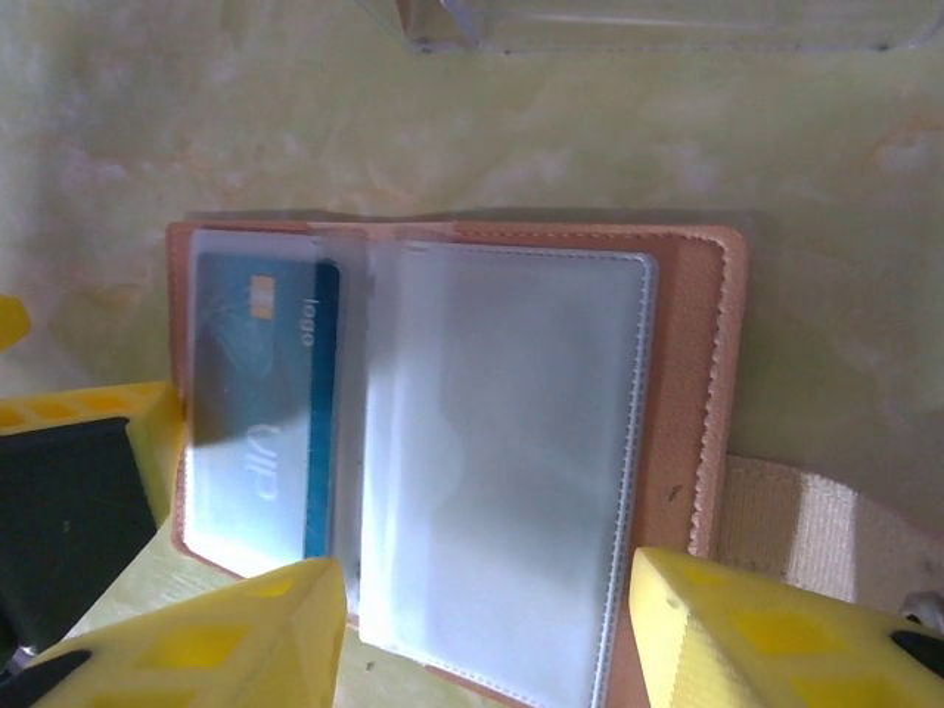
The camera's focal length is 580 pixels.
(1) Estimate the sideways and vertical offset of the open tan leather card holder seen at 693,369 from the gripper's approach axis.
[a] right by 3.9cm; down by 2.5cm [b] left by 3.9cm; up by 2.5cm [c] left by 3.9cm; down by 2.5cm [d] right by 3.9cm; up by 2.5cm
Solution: d
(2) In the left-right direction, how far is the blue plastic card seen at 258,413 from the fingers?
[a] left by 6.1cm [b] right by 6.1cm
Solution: a
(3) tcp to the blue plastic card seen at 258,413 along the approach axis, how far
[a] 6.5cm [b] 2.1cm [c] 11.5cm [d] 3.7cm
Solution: a
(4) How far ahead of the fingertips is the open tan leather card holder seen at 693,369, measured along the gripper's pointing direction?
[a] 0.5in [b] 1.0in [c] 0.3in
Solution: b
